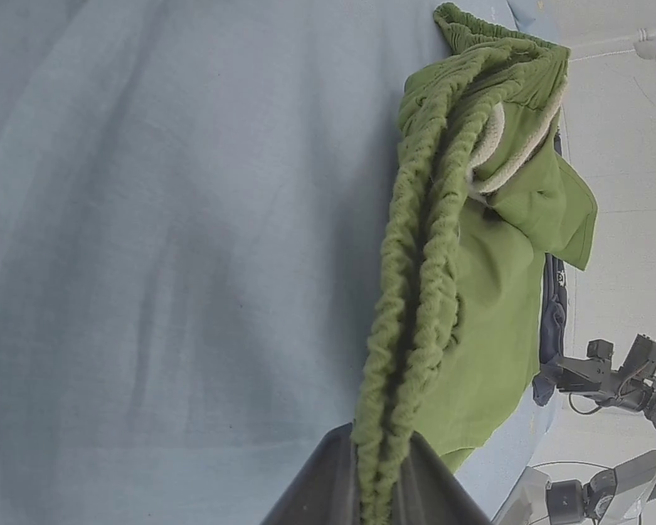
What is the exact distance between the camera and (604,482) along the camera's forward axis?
14.30 inches

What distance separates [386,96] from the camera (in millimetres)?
150

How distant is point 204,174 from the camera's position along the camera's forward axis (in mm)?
86

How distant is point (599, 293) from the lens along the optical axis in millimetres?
756

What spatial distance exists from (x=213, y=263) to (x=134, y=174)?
31 mm

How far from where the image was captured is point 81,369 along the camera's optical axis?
6.2cm

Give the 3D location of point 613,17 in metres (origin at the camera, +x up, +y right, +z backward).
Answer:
(1.085, 1.198, -0.862)

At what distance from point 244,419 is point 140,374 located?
3.5 cm

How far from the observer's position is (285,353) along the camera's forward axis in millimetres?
106

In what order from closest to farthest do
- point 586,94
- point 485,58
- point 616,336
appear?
point 485,58
point 616,336
point 586,94

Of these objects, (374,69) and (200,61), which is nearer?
(200,61)

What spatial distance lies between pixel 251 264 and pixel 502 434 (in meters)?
0.379

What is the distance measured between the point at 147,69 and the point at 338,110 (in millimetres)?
75

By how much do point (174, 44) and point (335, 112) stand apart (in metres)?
0.067

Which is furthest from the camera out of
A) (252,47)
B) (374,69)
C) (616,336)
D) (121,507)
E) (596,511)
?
(616,336)

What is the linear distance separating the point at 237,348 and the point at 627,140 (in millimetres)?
1274

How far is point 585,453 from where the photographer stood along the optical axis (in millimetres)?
661

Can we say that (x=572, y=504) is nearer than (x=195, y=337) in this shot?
No

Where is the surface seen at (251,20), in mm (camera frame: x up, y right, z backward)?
(80, -27, -92)

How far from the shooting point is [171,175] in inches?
3.13

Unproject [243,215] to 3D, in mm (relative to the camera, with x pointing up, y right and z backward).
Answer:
(14, -25, -96)

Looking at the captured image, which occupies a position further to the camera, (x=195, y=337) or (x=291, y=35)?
(x=291, y=35)

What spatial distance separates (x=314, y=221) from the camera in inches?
4.61
